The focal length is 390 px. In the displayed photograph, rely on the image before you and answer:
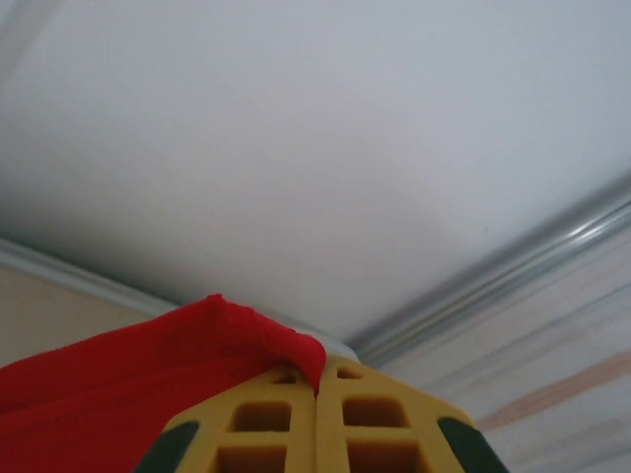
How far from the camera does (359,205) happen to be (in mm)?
716

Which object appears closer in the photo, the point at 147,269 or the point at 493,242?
the point at 147,269

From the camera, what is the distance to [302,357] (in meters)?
0.081

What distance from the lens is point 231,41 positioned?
476 millimetres

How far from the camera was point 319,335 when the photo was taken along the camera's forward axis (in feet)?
2.974

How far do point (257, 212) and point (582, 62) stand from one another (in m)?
0.573

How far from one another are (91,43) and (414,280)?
2.567 feet

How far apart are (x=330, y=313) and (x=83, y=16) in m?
0.756

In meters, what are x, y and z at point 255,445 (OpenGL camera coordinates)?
(-0.009, -0.033, -0.059)

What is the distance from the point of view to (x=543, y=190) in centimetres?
80.0

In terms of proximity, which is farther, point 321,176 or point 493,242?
point 493,242

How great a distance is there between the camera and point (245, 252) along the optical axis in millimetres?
738

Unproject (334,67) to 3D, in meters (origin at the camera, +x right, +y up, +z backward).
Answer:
(0.032, 0.228, -0.524)

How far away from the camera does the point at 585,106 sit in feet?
2.168

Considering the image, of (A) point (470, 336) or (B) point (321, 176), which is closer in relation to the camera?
(B) point (321, 176)

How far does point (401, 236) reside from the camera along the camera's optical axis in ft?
2.646

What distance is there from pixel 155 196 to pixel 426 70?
1.493 ft
